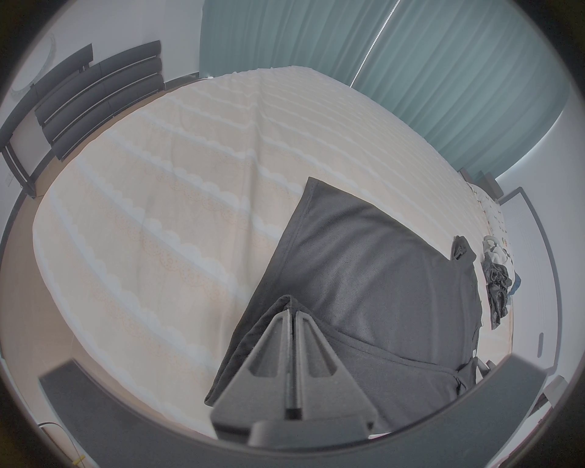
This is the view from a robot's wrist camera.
Does the gap between the lens and the surface at (398, 241) exceed 500 mm?

No

How far is the surface at (182, 207) away from the surface at (384, 289) (mm)? Tell me briefly.

roughly 273 mm

How far is it from the surface at (398, 241) over to the surface at (381, 180) (mm)? Tell me briefly.

roughly 146 mm

Which is closer to the camera if you compare the surface at (381, 180) and the surface at (274, 260)? Tell me briefly.

The surface at (274, 260), by the look of it.

Is the surface at (384, 289) in front of the surface at (170, 201), as seen from the camera?

No

